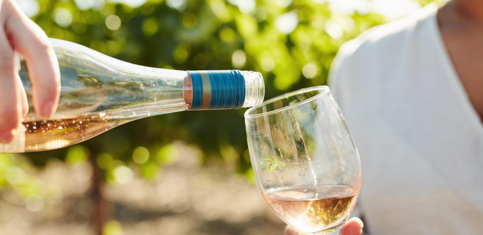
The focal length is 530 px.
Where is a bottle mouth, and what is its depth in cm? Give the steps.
Location: (253, 88)
Edges: (252, 71), (253, 106)
Size in pixels = sqrt((253 - 252)^2 + (106 - 71)^2) = 35 px
True size: about 2.8 cm
Distance from the camera = focal length * true size / size in pixels = 530 * 2.8 / 35 = 42.4 cm
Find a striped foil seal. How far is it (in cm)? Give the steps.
Location: (217, 89)
Edges: (192, 89), (244, 89)
Size in pixels = 244 - 192 = 52 px
True size: about 4.0 cm
Distance from the camera = focal length * true size / size in pixels = 530 * 4.0 / 52 = 40.8 cm
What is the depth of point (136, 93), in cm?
47.0
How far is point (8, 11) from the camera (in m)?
0.342
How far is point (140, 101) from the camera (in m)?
0.473
